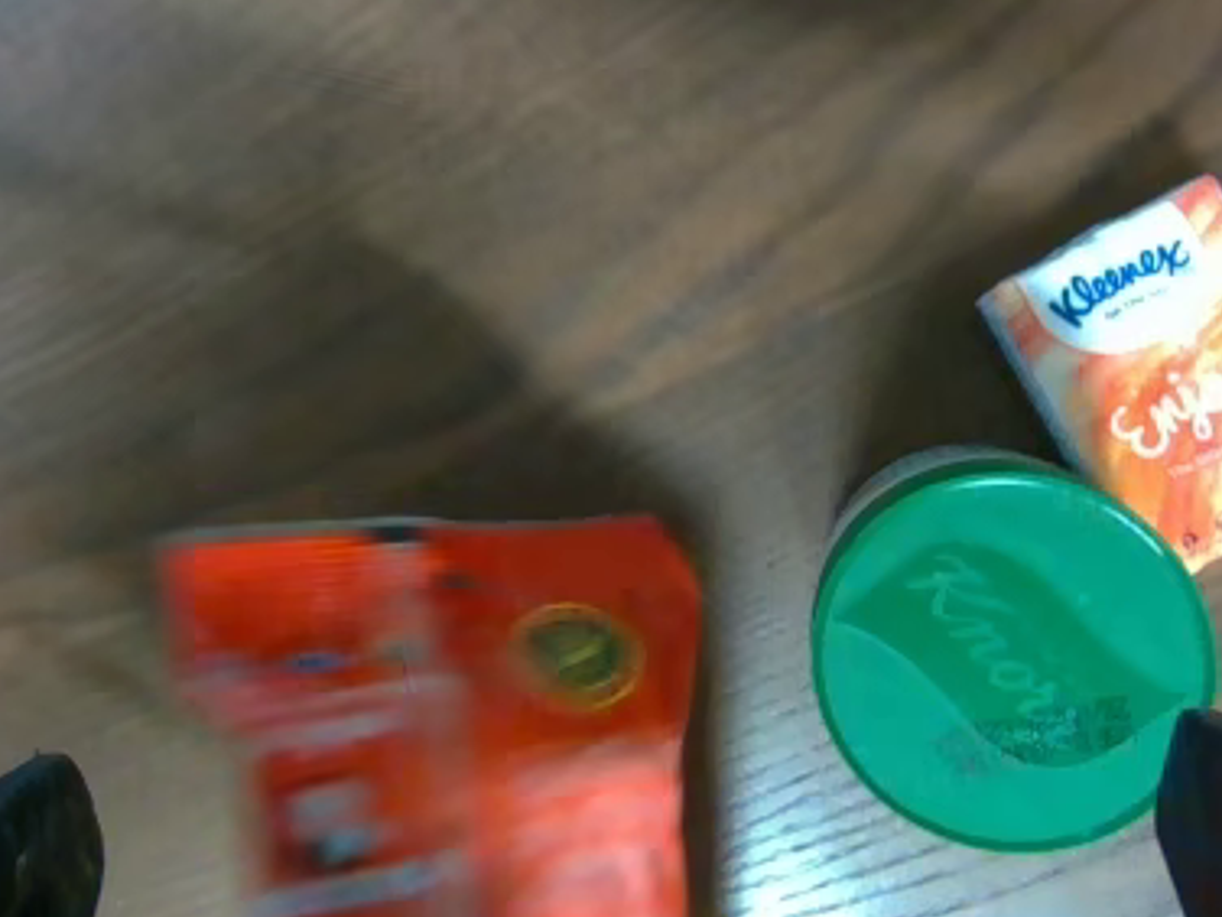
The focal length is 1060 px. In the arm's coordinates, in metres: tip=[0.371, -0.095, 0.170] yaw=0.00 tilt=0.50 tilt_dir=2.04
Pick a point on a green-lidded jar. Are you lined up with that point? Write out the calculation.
Green-lidded jar: pixel (1012, 622)
Spot straight below the gripper: (774, 588)
Error right in the picture: about 0.047 m
Error up in the picture: about 0.006 m, after correcting for the viewing angle (in raw pixels, the point is below the landing spot)
Picture right, in the arm's axes = (cos(yaw), sin(yaw)) = (cos(0.00), sin(0.00)) = (1.000, 0.000)
Picture up, in the arm's axes = (-sin(yaw), cos(yaw)) = (0.000, 1.000)
Move = error right * picture right + error up * picture up = 0.047 * (1.000, 0.000) + 0.006 * (0.000, 1.000) = (0.047, 0.006) m
New position = tip + move = (0.371, -0.095) + (0.047, 0.006) = (0.418, -0.089) m
Length of the move = sqrt(0.047^2 + 0.006^2) = 0.047 m
Lined up (within 0.02 m)? 0.047 >= 0.02, so no
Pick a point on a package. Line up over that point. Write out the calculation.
Package: pixel (1155, 346)
Spot straight below the gripper: (774, 588)
Error right in the picture: about 0.081 m
Error up in the picture: about 0.057 m
Picture right, in the arm's axes = (cos(yaw), sin(yaw)) = (cos(0.00), sin(0.00)) = (1.000, 0.000)
Picture up, in the arm's axes = (-sin(yaw), cos(yaw)) = (0.000, 1.000)
Move = error right * picture right + error up * picture up = 0.081 * (1.000, 0.000) + 0.057 * (0.000, 1.000) = (0.081, 0.057) m
New position = tip + move = (0.371, -0.095) + (0.081, 0.057) = (0.452, -0.038) m
Length of the move = sqrt(0.081^2 + 0.057^2) = 0.099 m
Lined up before the move (within 0.02 m)? 0.099 >= 0.02, so no
